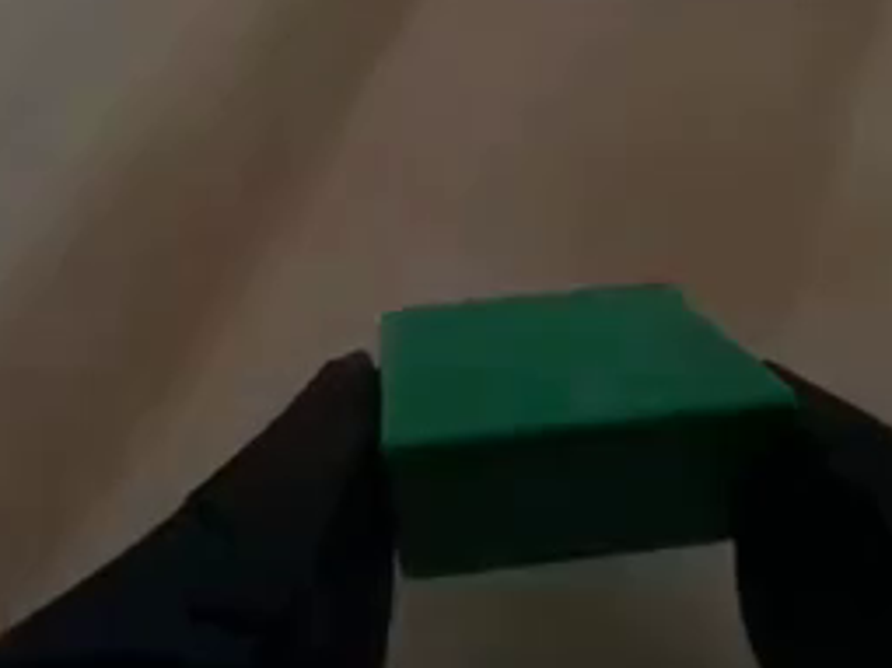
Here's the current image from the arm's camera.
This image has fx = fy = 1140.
Grasp planning: width of the small green cube?
Answer: approximately 3.3cm
How far does the camera sit from the small green cube?
Answer: approximately 8.7cm
